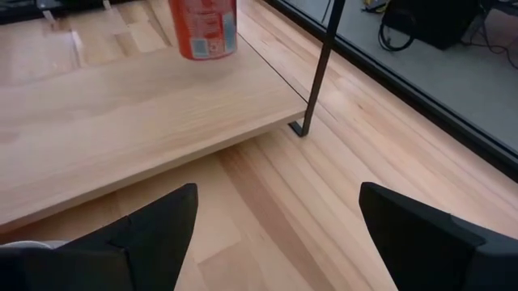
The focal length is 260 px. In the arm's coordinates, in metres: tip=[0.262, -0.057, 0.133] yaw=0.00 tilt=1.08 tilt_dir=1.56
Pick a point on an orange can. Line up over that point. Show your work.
Orange can: pixel (204, 17)
Spot straight below the gripper: (268, 286)
Gap right in the picture ≈ -0.067 m
Gap up in the picture ≈ 0.230 m
Picture right, in the arm's axes = (cos(yaw), sin(yaw)) = (cos(0.00), sin(0.00)) = (1.000, 0.000)
Picture up, in the arm's axes = (-sin(yaw), cos(yaw)) = (0.000, 1.000)
Move = gap right × picture right + gap up × picture up = -0.067 × (1.000, 0.000) + 0.230 × (0.000, 1.000) = (-0.067, 0.230) m
Target = tip + move = (0.262, -0.057) + (-0.067, 0.230) = (0.195, 0.173) m
Length of the move = √((-0.067)² + 0.230²) = 0.240 m
Already lined up (within 0.02 m)? 0.240 ≥ 0.02, so no
